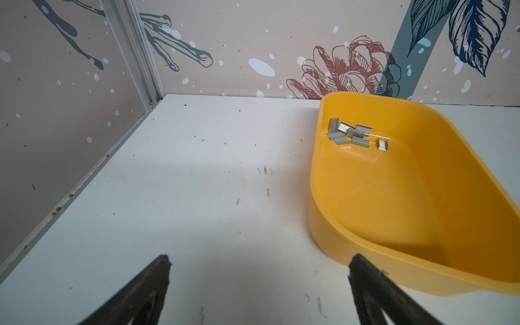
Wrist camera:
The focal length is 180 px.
1. Check the distance from my fingertips to the yellow tray located at (414, 205). [centimeters]
23.2 centimetres
